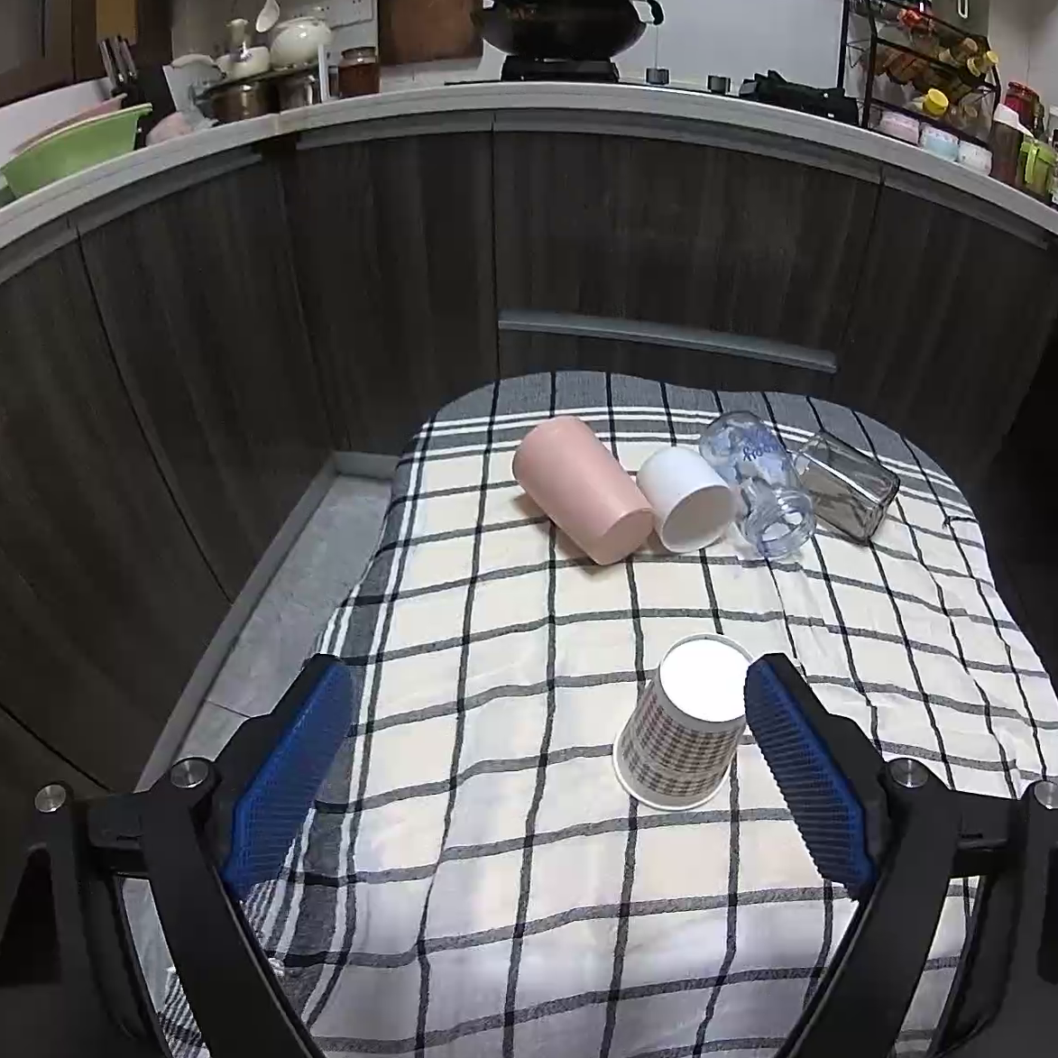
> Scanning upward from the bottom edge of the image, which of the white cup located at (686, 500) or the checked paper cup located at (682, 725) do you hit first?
the checked paper cup
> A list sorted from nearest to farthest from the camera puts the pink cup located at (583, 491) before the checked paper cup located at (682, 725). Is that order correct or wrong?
wrong
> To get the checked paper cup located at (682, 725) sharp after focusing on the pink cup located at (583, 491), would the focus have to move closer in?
yes
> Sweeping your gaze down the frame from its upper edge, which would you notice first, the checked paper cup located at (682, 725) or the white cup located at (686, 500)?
the white cup
